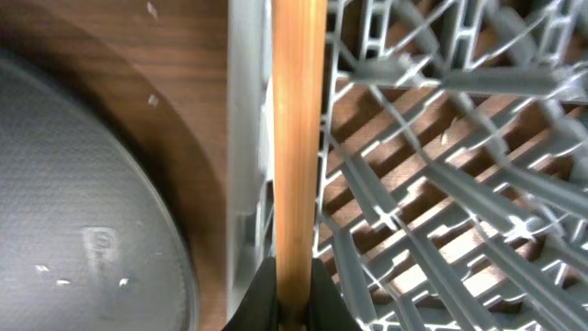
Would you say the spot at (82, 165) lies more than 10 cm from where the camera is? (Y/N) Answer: Y
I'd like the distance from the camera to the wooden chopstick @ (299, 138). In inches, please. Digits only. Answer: 2.5
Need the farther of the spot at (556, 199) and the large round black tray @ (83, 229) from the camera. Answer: large round black tray @ (83, 229)
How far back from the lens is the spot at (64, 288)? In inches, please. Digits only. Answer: 9.3
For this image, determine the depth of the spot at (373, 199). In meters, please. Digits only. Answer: 0.123
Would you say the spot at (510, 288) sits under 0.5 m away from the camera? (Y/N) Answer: Y
